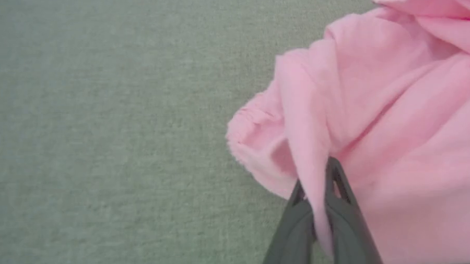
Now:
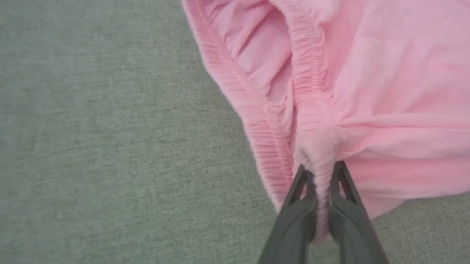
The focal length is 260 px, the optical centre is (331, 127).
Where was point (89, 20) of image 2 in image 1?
[99, 173]
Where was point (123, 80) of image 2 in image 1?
out of view
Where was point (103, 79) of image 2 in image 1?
out of view
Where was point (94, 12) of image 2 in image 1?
[108, 157]
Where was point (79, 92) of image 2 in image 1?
out of view
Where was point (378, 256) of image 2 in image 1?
on the gripper
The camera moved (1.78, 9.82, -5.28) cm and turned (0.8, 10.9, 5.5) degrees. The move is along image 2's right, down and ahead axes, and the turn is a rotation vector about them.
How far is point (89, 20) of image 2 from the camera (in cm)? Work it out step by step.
Same point in image 1: (99, 173)
Lens distortion: too large to triangulate
Depth by eye ≈ 14.8 cm
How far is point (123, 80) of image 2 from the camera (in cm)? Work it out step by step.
Same point in image 1: out of view, so can't triangulate
Depth by eye ≈ 13.4 cm
